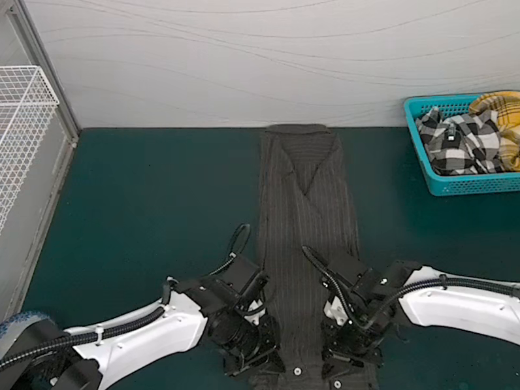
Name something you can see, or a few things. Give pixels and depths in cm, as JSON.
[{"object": "black white plaid shirt", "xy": [456, 145], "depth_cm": 108.2}, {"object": "blue white ceramic bowl", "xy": [14, 323], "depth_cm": 86.2}]
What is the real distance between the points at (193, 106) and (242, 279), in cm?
63.8
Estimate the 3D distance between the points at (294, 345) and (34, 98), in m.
0.612
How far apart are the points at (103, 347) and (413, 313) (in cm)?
36.9
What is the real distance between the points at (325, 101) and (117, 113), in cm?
53.5
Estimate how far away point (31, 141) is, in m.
0.753
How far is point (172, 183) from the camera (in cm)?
111.4
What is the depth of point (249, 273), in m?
0.711
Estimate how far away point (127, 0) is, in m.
0.997
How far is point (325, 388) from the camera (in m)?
0.800
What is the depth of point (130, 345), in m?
0.503
